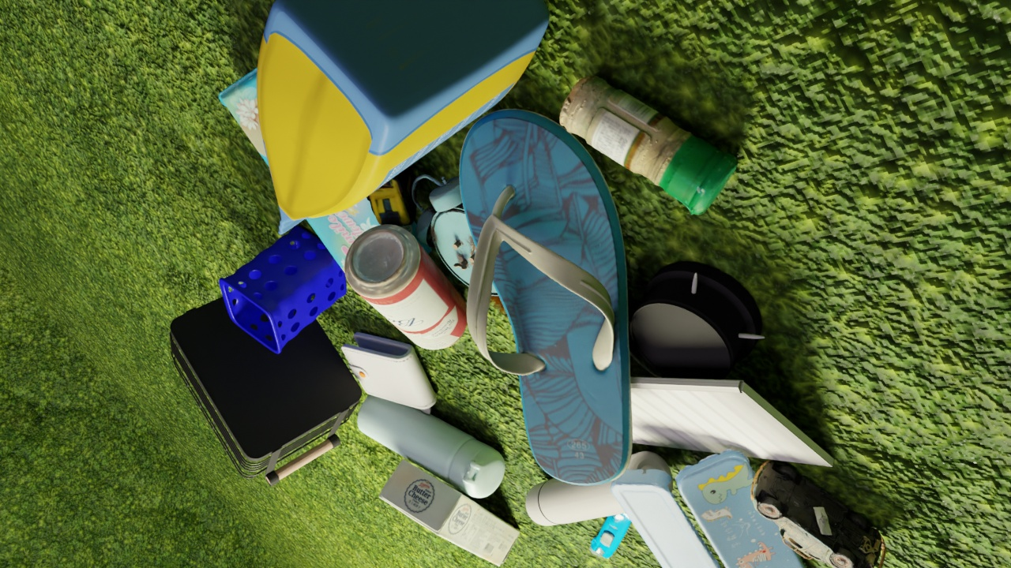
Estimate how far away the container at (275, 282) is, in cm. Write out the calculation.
Edge pixels: (237, 325), (332, 256)
Actual size parallel to the image plane ≈ 13.6 cm
Size in the image = √((332 − 237)² + (325 − 256)²) = 117 px
Focal length ≈ 720 px
Depth = focal length × actual size ÷ size in the image = 720 × 13.6 ÷ 117 = 83.7 cm
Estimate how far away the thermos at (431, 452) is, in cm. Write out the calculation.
Edge pixels: (362, 402), (500, 484)
Actual size parallel to the image plane ≈ 20.7 cm
Size in the image = √((500 − 362)² + (484 − 402)²) = 161 px
Depth = focal length × actual size ÷ size in the image = 720 × 20.7 ÷ 161 = 92.6 cm
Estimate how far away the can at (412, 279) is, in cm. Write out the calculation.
Edge pixels: (357, 237), (459, 338)
Actual size parallel to the image plane ≈ 13.2 cm
Size in the image = √((459 − 357)² + (338 − 237)²) = 144 px
Depth = focal length × actual size ÷ size in the image = 720 × 13.2 ÷ 144 = 66.0 cm
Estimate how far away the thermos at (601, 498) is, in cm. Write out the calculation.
Edge pixels: (527, 514), (669, 469)
Actual size parallel to the image plane ≈ 15.9 cm
Size in the image = √((669 − 527)² + (514 − 469)²) = 149 px
Depth = focal length × actual size ÷ size in the image = 720 × 15.9 ÷ 149 = 76.8 cm
